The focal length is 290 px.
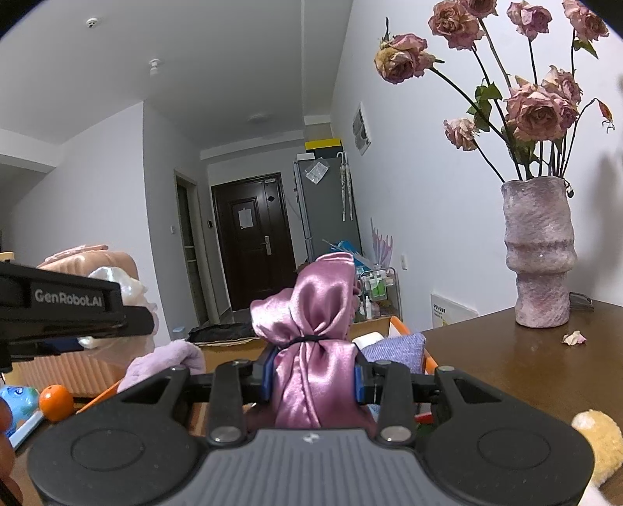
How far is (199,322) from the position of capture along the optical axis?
3507 mm

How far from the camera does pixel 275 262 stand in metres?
4.75

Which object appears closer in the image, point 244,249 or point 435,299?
point 435,299

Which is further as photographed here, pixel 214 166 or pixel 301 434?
pixel 214 166

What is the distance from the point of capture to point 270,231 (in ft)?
15.37

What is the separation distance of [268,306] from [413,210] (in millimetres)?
1479

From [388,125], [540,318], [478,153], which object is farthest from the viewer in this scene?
[388,125]

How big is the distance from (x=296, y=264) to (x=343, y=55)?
3341 millimetres

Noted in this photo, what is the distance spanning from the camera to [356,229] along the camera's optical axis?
2955 mm

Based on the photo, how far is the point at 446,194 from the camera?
1065mm

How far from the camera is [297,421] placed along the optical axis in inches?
3.69

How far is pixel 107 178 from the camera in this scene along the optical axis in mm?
2271

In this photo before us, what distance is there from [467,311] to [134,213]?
277.8 cm

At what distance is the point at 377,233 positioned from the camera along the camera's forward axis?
2.25 m

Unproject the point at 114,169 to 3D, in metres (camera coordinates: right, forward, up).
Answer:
(-2.000, 2.268, 1.125)

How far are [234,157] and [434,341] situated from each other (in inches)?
188.10

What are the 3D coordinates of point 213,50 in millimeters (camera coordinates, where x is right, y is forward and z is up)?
(-854, 1798, 1988)

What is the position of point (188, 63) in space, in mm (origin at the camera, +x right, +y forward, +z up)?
(-1112, 1879, 1957)

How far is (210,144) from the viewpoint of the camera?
4.04 metres

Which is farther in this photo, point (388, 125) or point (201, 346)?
point (388, 125)

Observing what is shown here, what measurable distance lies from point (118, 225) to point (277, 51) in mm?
2244

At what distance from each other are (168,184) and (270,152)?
6.836 ft

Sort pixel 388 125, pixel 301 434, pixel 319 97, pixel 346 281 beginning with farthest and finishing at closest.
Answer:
pixel 319 97 → pixel 388 125 → pixel 346 281 → pixel 301 434
